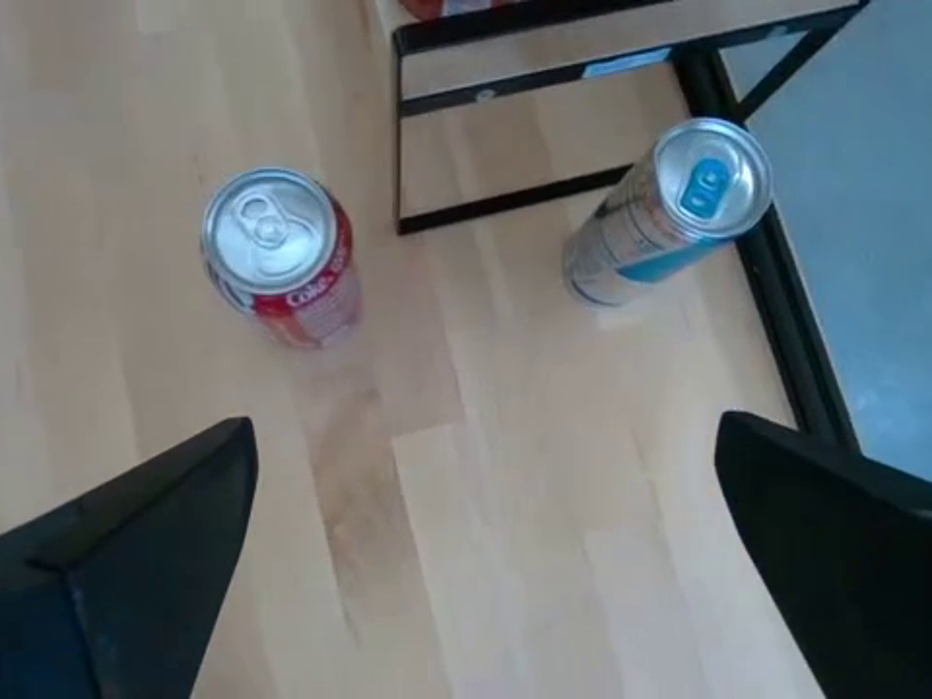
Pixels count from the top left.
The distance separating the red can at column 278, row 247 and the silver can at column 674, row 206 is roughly 0.16 m.
